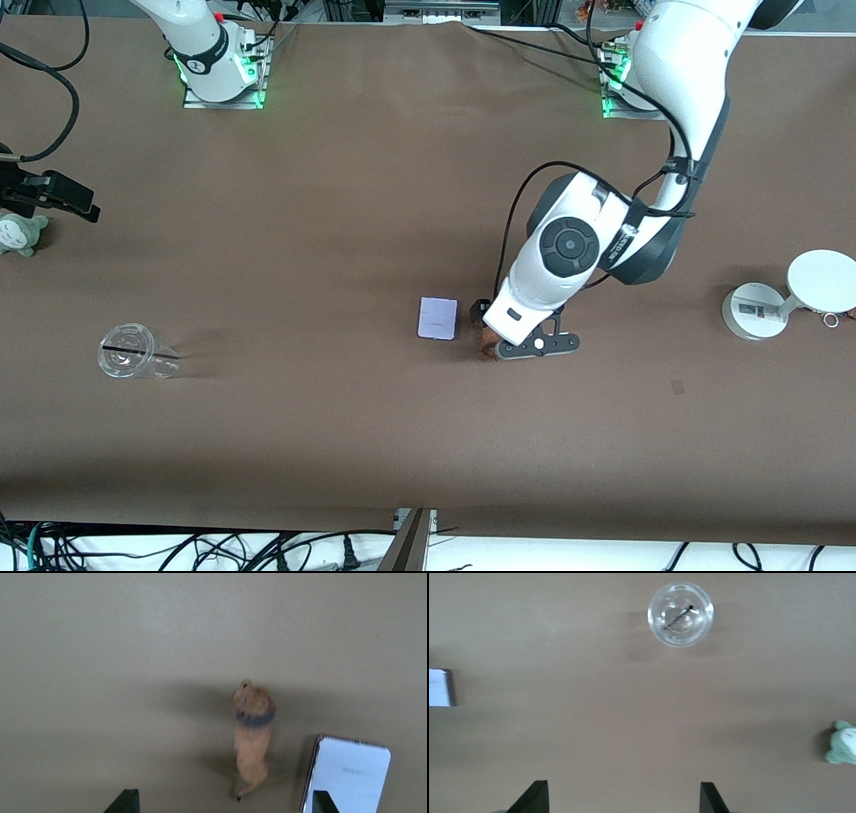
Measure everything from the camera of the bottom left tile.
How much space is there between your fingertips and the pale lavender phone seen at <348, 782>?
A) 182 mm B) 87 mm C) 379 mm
A
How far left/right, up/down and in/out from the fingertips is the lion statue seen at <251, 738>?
Right by 16 mm, up by 14 mm, forward by 73 mm
